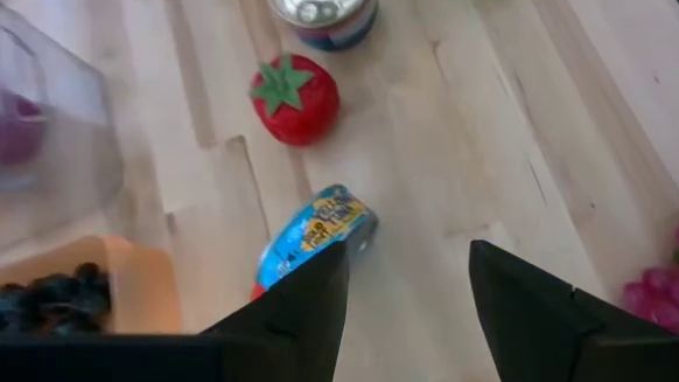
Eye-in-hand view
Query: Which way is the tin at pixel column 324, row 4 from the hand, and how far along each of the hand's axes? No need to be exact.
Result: left: 51 mm, up: 90 mm, forward: 226 mm
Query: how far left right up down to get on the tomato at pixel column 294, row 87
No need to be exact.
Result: left: 67 mm, up: 32 mm
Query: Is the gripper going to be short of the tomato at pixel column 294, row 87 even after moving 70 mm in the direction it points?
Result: yep
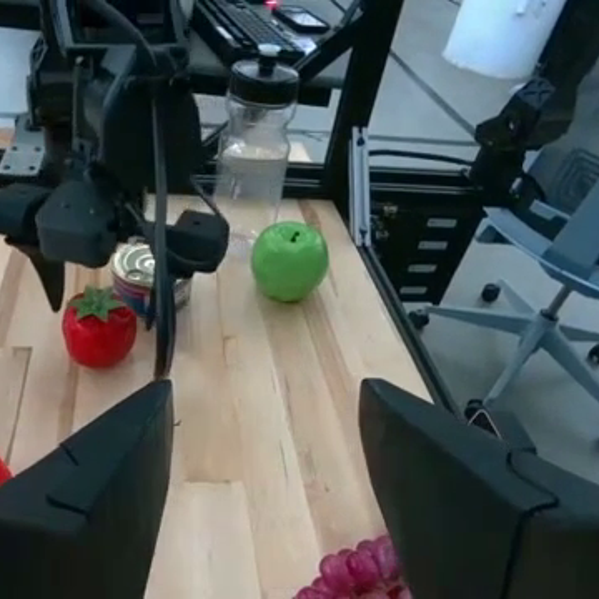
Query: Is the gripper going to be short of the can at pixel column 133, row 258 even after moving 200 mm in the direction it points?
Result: yep
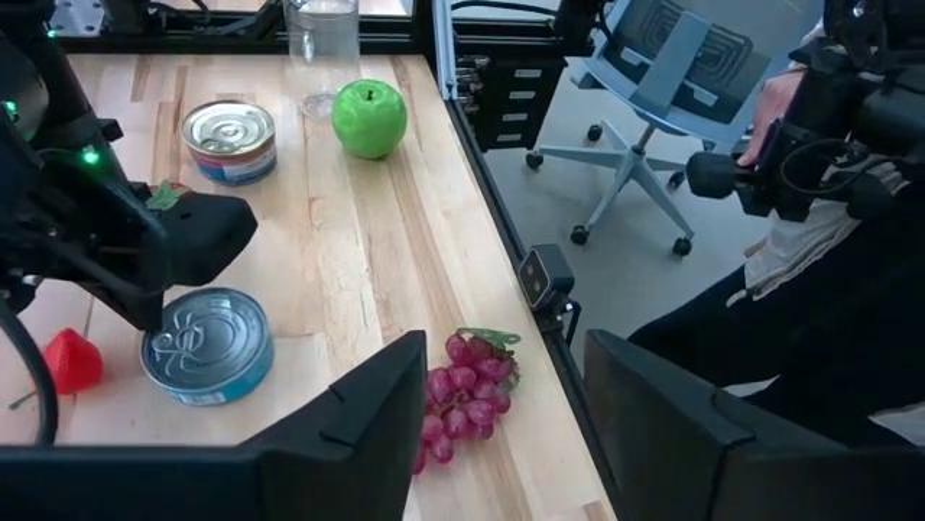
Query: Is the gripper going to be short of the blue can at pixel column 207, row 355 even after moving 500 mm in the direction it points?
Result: nope
